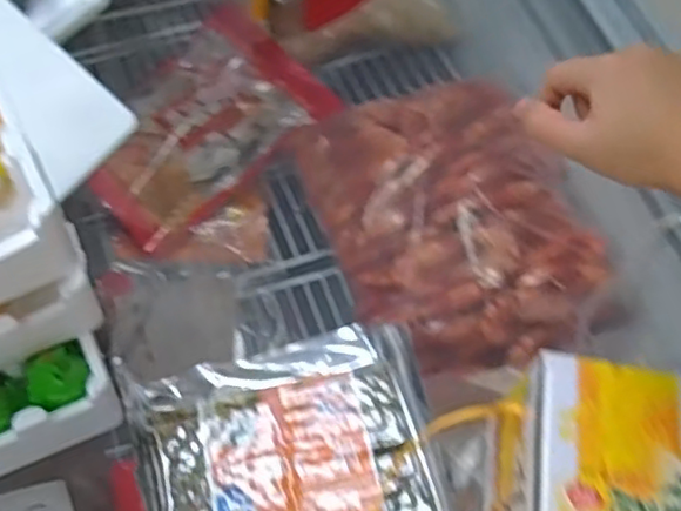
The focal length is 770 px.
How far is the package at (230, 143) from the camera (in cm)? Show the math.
Endpoints: (115, 219), (286, 50)
Physical size ~ 31.0 cm
Apparent size = sqrt((286 - 115)**2 + (219 - 50)**2) = 240 px
Depth = focal length * physical size / apparent size = 770 * 31.0 / 240 = 99.5 cm
